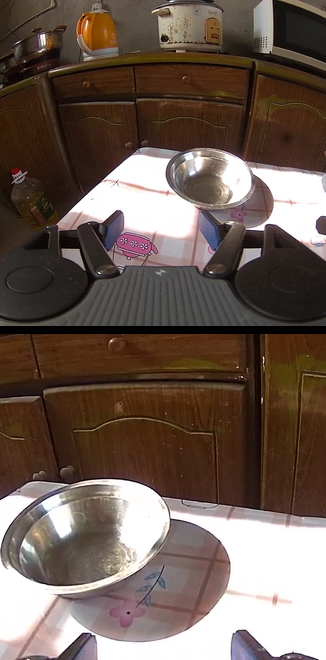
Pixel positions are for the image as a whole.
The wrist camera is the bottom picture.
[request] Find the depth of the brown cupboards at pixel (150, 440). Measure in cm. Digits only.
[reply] 66.4
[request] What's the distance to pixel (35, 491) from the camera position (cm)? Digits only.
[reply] 53.6
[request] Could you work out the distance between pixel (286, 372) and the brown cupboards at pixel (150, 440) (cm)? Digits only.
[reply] 25.7
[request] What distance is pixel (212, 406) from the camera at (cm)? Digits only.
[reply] 59.6
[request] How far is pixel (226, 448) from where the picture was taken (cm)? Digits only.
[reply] 62.5
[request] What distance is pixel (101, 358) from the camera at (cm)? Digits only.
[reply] 60.8
